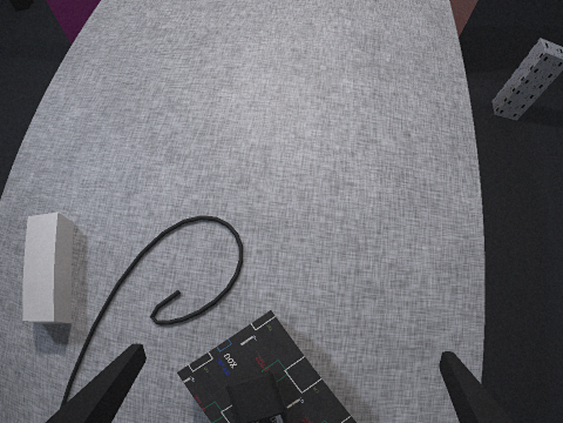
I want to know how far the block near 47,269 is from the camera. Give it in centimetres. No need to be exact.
28 centimeters.
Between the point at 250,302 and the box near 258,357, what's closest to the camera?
The box near 258,357.
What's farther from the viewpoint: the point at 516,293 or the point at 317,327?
The point at 516,293.
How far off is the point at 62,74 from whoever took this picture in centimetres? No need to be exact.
40 centimeters.
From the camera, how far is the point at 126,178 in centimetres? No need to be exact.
35 centimeters.
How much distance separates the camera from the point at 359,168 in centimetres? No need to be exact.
35 centimeters.
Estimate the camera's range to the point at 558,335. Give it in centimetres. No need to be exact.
109 centimeters.
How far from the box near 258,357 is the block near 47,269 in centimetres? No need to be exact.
21 centimeters.
